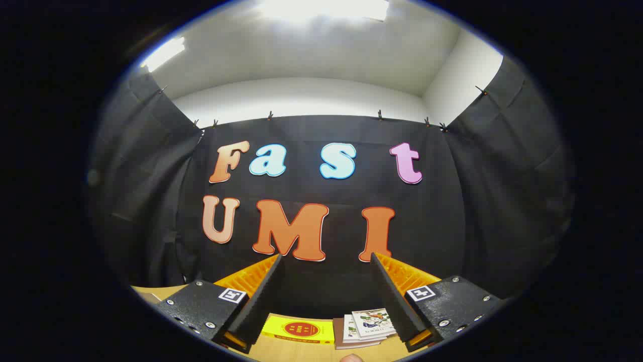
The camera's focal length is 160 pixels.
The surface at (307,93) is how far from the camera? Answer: About 198 centimetres from the camera.
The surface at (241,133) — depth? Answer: It's about 115 centimetres away.
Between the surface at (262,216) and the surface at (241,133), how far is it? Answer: 84 centimetres
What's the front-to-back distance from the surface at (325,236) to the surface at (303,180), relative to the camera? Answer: Estimated 14 centimetres.
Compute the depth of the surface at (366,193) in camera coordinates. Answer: Approximately 81 centimetres.
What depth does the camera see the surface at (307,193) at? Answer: 84 centimetres.
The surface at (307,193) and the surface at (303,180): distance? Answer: About 9 centimetres, straight-line.
